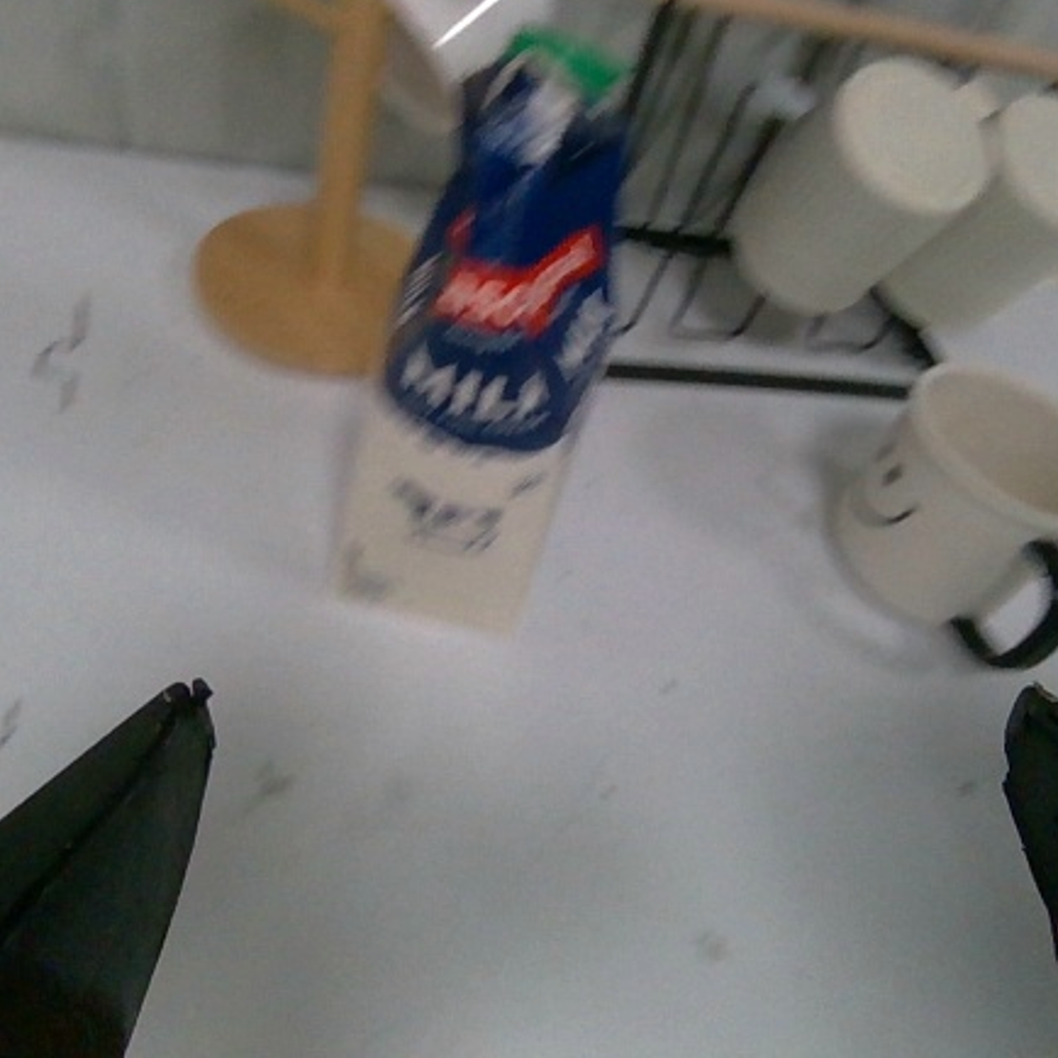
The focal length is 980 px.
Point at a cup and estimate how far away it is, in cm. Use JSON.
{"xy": [993, 520], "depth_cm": 37.9}
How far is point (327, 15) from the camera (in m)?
0.37
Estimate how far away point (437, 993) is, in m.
0.29
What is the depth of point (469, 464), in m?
0.30
